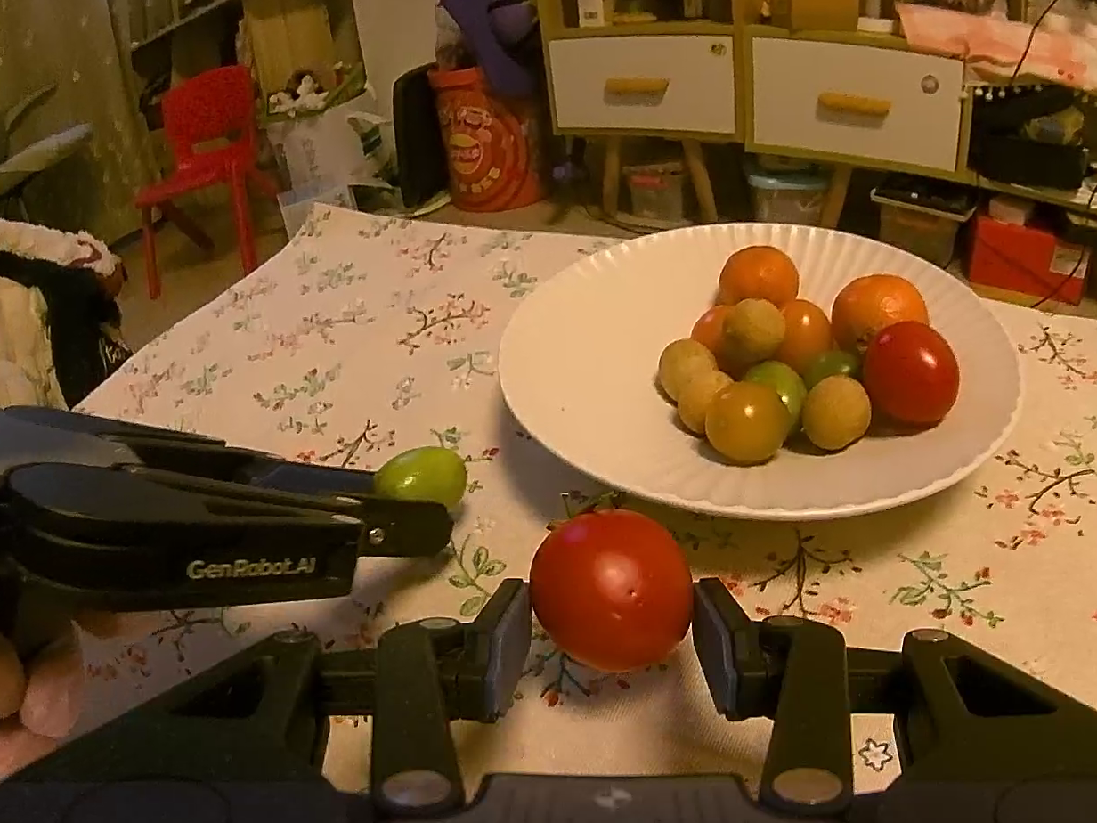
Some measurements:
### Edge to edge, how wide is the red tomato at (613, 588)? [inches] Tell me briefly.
About 1.3 inches, judging by the image.

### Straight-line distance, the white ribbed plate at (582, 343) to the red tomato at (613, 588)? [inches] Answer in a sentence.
I get 6.8 inches.

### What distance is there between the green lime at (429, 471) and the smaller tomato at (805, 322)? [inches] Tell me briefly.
Looks like 6.3 inches.

